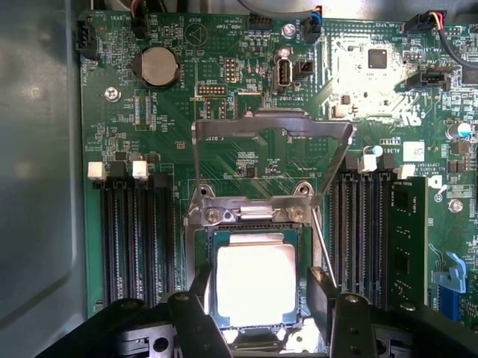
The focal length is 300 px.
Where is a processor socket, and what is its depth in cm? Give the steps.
Location: (256, 280)
Endpoints: (254, 233), (257, 325)
Size in the image = √((257 - 254)² + (325 - 233)²) = 92 px
Real size ≈ 5.1 cm
Distance = focal length × real size / size in the image = 300 × 5.1 / 92 = 16.6 cm
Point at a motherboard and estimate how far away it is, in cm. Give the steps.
Location: (399, 218)
Endpoints: (276, 326), (278, 21)
Size in the image = √((278 - 276)² + (326 - 21)²) = 305 px
Real size ≈ 16.8 cm
Distance = focal length × real size / size in the image = 300 × 16.8 / 305 = 16.5 cm
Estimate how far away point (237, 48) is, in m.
0.160
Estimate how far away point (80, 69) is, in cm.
15.3
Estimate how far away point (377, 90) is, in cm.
16.7
